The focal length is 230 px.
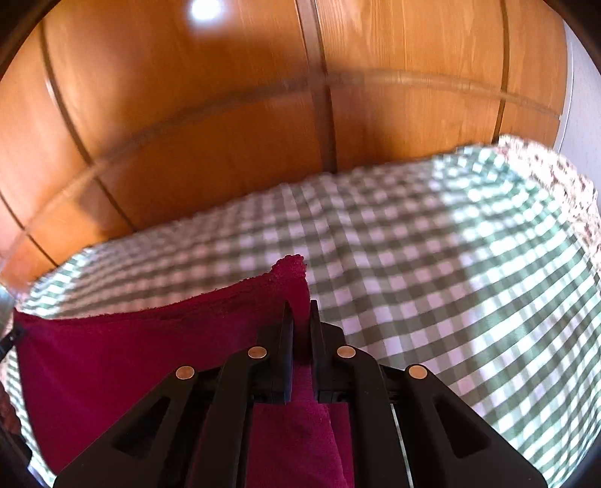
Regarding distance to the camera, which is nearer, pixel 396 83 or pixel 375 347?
pixel 375 347

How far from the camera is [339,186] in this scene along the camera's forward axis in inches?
12.02

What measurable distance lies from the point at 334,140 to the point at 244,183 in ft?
0.51

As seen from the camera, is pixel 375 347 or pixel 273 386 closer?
pixel 273 386

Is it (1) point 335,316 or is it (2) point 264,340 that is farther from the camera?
(1) point 335,316

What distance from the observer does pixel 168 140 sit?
0.27 metres

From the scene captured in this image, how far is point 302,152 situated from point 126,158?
0.28 metres

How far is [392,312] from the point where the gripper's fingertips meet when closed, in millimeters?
101

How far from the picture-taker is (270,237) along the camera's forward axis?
10.37 inches

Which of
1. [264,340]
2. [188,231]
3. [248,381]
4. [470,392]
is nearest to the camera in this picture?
[248,381]

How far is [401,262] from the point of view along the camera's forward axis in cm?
22.3

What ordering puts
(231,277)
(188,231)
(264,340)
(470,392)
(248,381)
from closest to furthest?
(248,381) → (264,340) → (470,392) → (231,277) → (188,231)

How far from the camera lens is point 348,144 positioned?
336mm

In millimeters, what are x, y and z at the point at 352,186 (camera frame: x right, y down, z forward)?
(71, -90, 304)

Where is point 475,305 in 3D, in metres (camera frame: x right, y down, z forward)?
(0.174, 0.052, 0.180)

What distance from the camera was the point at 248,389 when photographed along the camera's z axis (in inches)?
2.41

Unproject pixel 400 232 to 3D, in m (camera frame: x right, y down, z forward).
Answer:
(0.112, -0.023, 0.244)

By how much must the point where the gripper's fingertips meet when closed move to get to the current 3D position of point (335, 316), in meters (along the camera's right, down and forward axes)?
(0.030, 0.020, 0.070)

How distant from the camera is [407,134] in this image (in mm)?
330

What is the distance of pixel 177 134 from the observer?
0.27 meters

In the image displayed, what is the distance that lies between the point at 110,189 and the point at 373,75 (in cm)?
46.2

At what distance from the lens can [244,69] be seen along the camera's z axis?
0.739ft

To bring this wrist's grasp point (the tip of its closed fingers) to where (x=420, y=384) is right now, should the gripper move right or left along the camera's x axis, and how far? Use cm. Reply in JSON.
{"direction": "right", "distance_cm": 3.7}

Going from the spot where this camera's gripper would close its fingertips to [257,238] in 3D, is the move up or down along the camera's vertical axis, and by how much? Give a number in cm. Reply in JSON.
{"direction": "up", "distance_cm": 5.3}

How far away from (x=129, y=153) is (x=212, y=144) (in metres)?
0.14

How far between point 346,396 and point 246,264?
0.20 metres

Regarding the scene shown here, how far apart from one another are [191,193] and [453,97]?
0.48 metres
